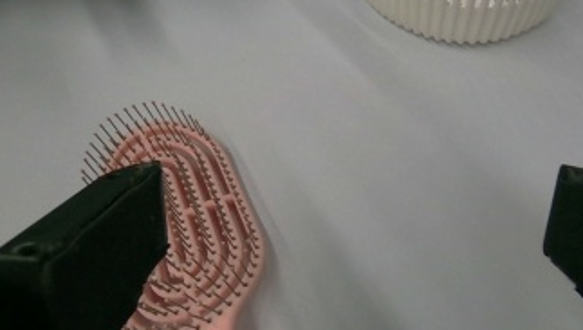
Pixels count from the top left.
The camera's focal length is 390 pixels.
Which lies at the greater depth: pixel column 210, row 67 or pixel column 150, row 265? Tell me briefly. That's pixel column 210, row 67.
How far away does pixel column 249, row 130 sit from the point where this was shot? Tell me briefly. It's roughly 23.4 cm from the lens.
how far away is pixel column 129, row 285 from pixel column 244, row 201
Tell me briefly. roughly 12.4 cm
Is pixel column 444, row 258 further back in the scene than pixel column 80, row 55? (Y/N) N.
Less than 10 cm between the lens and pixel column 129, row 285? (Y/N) Y.
